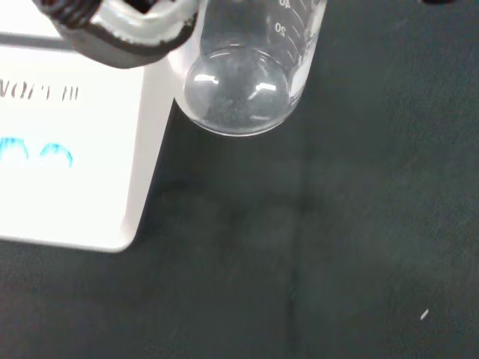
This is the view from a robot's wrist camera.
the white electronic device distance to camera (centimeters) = 16.5
